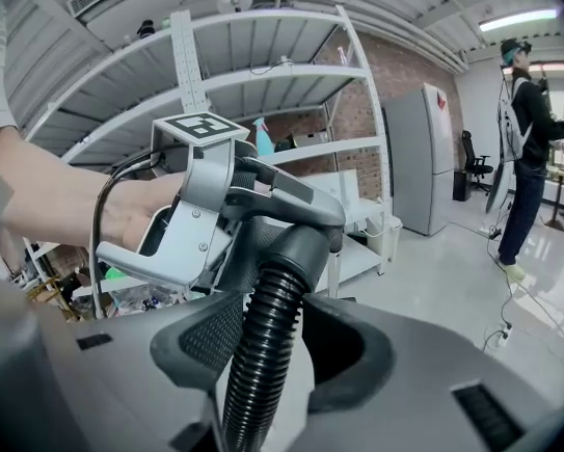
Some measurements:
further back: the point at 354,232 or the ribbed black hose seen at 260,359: The point at 354,232.
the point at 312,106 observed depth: 112.8 cm.
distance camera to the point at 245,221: 13.8 cm.
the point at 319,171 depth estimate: 145.1 cm.
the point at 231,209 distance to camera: 12.2 cm.
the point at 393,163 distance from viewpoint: 154.9 cm.
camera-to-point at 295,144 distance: 72.7 cm.
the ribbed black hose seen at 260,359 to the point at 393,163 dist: 211.8 cm.
